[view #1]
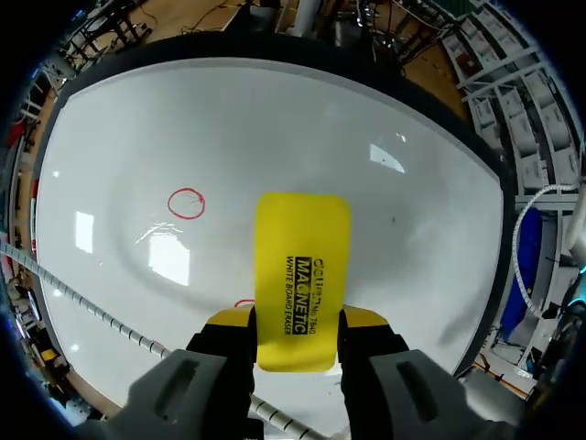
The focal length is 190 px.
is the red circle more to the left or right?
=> left
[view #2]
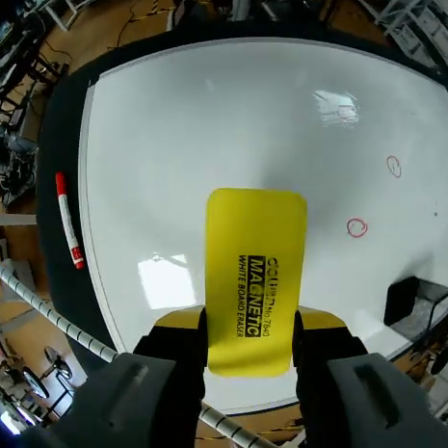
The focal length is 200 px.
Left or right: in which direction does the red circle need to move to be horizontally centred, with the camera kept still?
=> left
